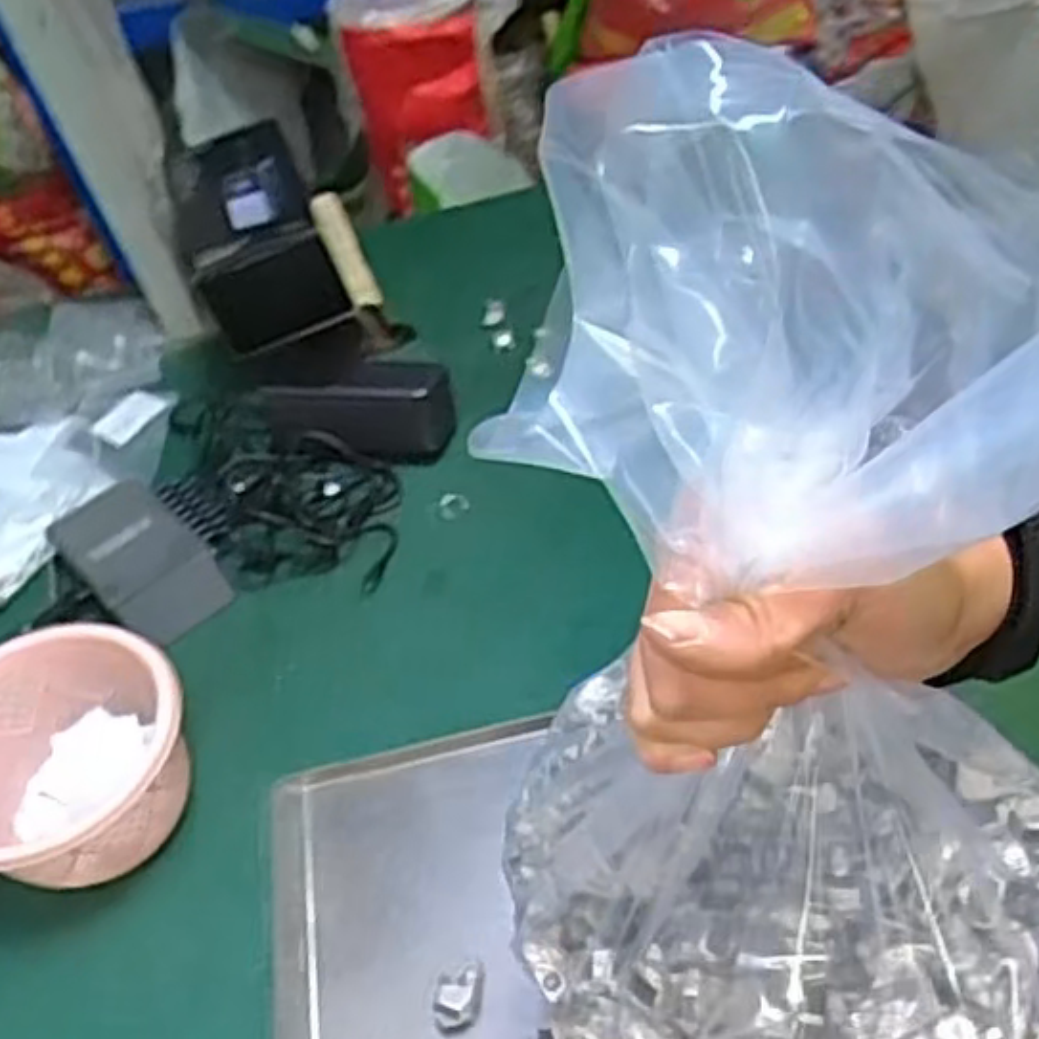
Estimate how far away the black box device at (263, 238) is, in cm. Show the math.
Opposite edges: (212, 140), (294, 342)
True size ≈ 16.9 cm
Size in the image = √((294 - 212)² + (342 - 140)²) = 218 px
Focal length ≈ 1160 px
Distance from the camera = focal length · true size / size in the image = 1160 · 16.9 / 218 = 89.9 cm
